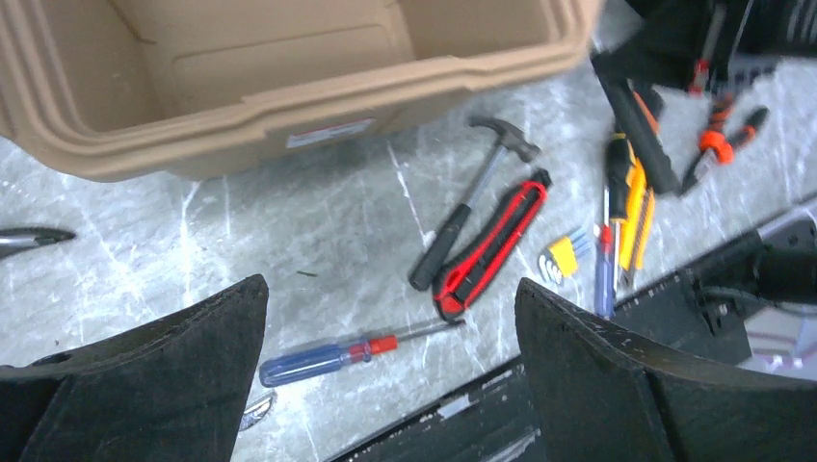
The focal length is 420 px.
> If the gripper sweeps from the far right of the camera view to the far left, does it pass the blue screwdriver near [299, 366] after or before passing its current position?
after
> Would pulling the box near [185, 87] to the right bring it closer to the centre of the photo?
yes
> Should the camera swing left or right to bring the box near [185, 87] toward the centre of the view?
left
